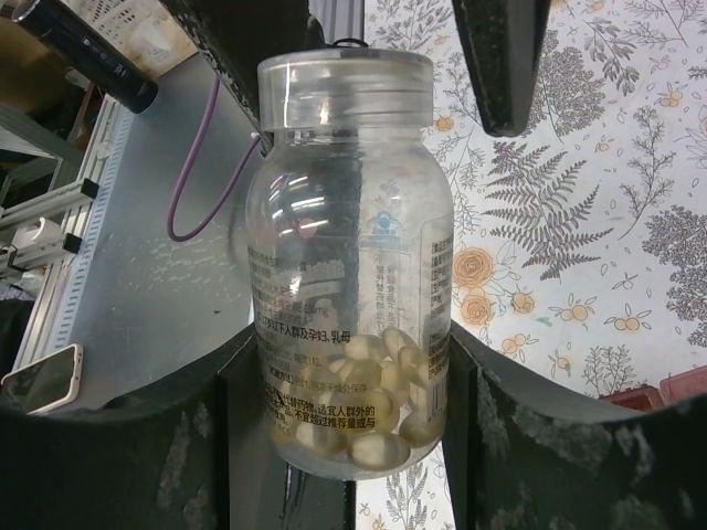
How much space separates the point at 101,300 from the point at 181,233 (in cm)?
16.4

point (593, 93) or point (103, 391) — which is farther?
point (103, 391)

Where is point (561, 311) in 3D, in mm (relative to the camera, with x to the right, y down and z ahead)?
(166, 35, 352)

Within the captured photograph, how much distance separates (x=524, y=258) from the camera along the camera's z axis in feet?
1.251

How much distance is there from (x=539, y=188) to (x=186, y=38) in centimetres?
66.7

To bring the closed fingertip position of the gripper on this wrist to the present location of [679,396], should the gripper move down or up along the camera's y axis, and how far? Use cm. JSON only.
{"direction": "down", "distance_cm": 6.1}

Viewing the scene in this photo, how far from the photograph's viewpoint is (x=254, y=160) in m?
0.594

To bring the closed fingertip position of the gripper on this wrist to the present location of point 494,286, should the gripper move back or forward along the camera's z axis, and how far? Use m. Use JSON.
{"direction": "forward", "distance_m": 0.235}

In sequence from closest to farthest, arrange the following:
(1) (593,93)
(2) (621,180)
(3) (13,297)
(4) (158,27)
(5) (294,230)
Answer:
(5) (294,230) → (2) (621,180) → (1) (593,93) → (4) (158,27) → (3) (13,297)

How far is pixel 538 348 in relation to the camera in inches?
13.74

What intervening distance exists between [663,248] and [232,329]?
1.390ft

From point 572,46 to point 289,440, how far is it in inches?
19.36

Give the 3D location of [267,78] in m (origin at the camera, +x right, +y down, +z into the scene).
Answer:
(-0.019, -0.039, 0.089)

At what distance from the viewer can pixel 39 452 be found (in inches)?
1.65

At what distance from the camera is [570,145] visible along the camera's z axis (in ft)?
1.317

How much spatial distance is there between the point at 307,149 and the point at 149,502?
0.221 feet

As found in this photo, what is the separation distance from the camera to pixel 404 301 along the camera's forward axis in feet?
0.304

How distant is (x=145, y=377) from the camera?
53.0 cm

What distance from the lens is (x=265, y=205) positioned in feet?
0.308

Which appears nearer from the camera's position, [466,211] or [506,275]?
[506,275]

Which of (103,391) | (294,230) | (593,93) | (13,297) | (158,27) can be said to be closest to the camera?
(294,230)

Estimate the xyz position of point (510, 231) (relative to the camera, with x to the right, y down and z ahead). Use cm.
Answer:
(14.0, -3.5, 39.6)

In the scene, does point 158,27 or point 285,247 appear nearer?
point 285,247

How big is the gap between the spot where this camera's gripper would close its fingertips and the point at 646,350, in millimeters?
275

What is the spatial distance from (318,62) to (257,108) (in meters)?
0.036

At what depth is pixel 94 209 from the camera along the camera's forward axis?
73.7 cm

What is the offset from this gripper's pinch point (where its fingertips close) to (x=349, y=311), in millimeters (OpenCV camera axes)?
(0, -11, -58)
